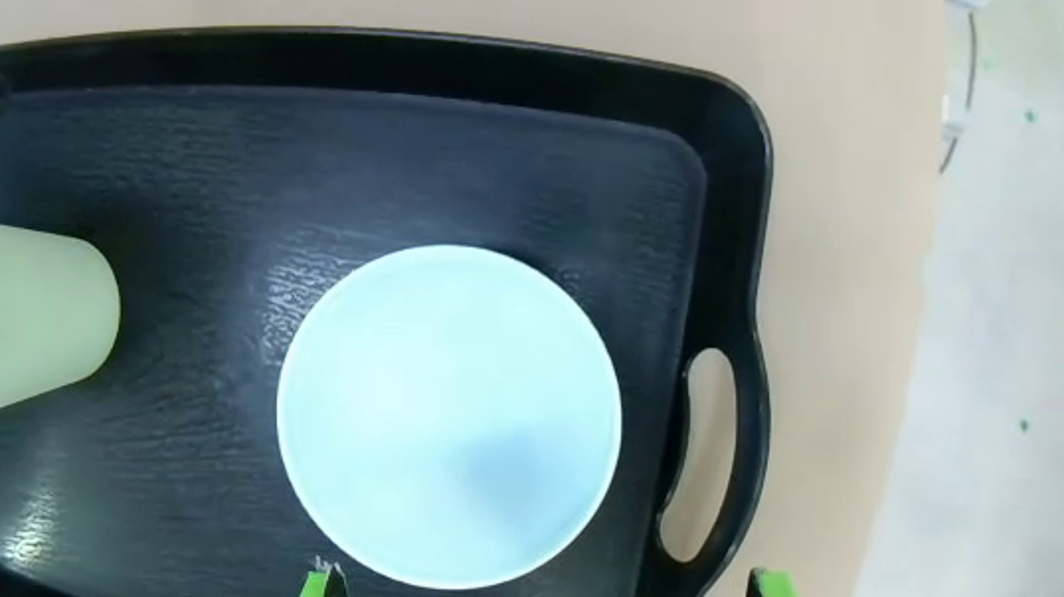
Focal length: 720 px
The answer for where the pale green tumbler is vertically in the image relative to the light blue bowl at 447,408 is up.
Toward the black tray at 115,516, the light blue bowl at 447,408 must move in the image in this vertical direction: down.
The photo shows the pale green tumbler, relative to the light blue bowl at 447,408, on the left.
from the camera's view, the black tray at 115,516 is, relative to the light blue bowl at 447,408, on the left.
